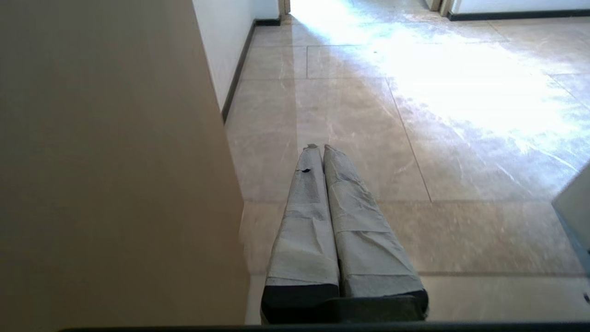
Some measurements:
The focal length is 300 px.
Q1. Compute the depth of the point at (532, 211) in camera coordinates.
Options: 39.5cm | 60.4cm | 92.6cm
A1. 92.6cm

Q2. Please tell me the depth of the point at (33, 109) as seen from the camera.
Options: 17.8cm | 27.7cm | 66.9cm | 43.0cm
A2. 17.8cm

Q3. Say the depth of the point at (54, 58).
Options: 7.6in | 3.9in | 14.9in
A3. 7.6in

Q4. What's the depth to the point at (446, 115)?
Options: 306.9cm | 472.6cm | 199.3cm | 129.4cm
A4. 129.4cm

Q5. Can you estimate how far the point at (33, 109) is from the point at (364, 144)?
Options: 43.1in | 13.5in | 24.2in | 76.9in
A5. 43.1in

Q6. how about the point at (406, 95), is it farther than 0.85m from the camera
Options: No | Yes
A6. Yes

